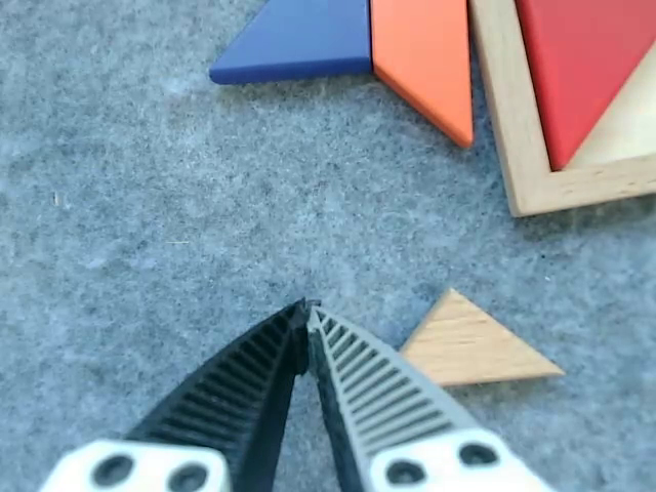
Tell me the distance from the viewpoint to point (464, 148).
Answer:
~12.5 centimetres.
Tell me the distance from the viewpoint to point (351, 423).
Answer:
~8.3 centimetres.
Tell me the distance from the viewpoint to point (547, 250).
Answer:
~12.1 centimetres.
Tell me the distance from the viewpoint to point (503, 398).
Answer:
~12.0 centimetres.
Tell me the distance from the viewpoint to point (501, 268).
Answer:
~12.2 centimetres.
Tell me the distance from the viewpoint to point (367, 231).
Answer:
~12.7 centimetres.
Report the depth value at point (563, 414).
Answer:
~11.8 centimetres.
